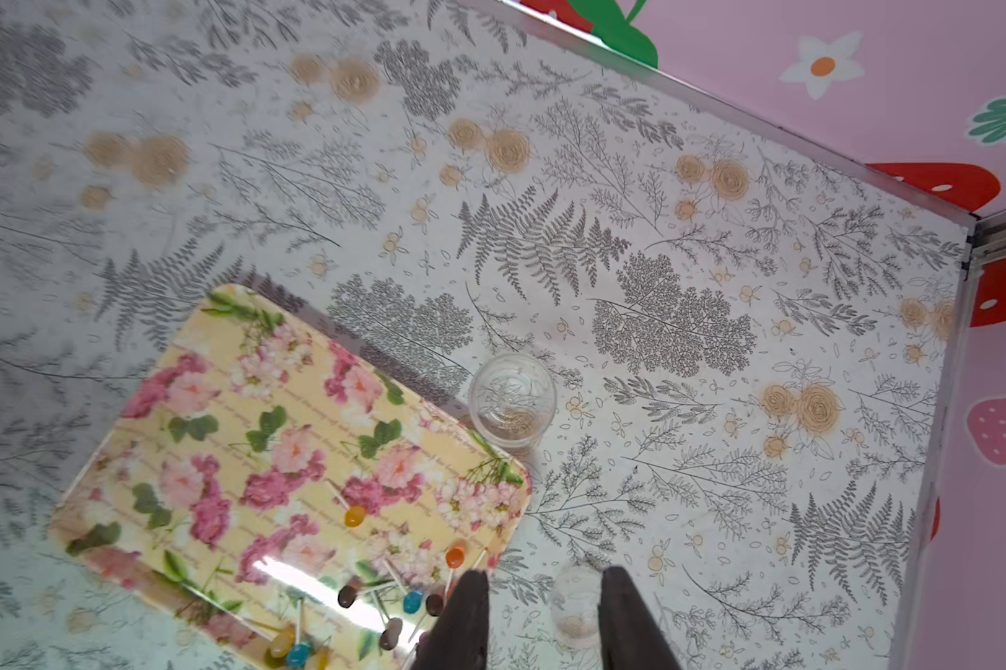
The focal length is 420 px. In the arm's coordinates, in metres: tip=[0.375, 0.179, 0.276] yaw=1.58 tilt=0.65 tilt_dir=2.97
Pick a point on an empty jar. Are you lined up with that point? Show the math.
Empty jar: at (511, 400)
Going straight down, the gripper lands at: (501, 481)
Error right in the image ≈ 0.008 m
Error up in the image ≈ 0.064 m
Image right, in the arm's axes = (cos(yaw), sin(yaw)) = (cos(1.58), sin(1.58)) = (-0.009, 1.000)
Image up, in the arm's axes = (-sin(yaw), cos(yaw)) = (-1.000, -0.009)
Move = error right · image right + error up · image up = 0.008 · (-0.009, 1.000) + 0.064 · (-1.000, -0.009) = (-0.064, 0.007) m
New position = tip + move = (0.375, 0.179) + (-0.064, 0.007) = (0.311, 0.186) m
Distance to move = √((-0.064)² + 0.007²) = 0.064 m
Lined up (within 0.02 m)? 0.064 ≥ 0.02, so no
